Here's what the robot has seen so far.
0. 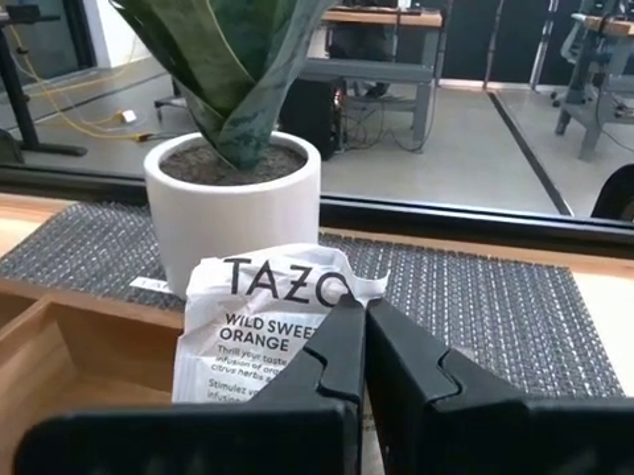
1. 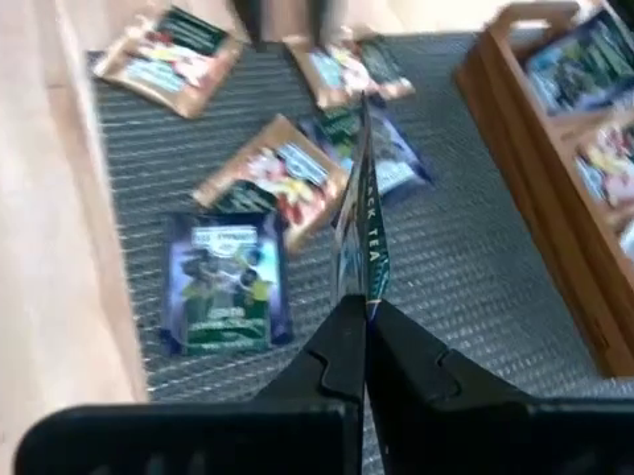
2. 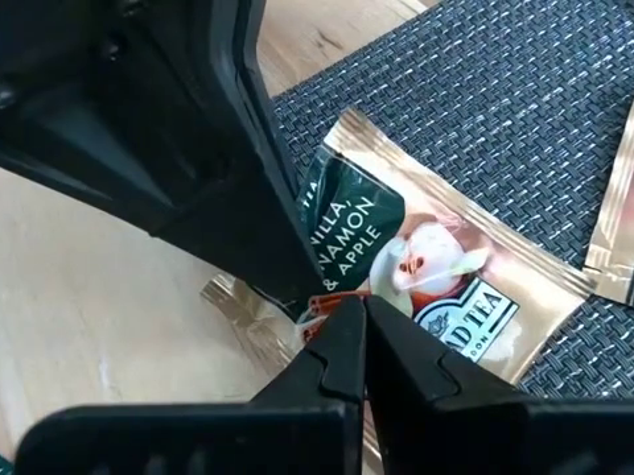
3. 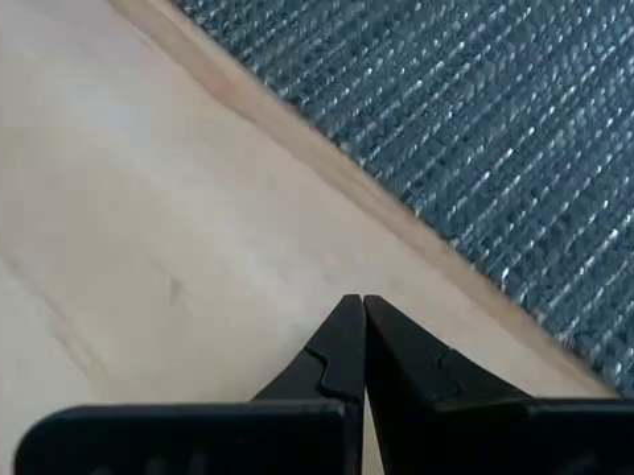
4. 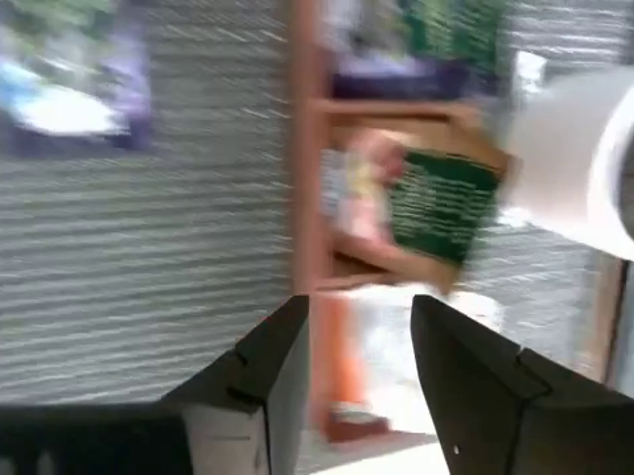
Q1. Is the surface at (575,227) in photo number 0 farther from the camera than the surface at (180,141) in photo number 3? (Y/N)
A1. Y.

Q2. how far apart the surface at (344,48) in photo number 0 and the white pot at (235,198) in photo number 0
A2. 10.4 ft.

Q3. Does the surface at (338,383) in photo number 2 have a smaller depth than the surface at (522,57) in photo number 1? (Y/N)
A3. Y.

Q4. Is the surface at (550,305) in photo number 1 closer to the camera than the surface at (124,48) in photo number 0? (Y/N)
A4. Y.

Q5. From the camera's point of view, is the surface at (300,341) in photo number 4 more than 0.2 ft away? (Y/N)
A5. Y.

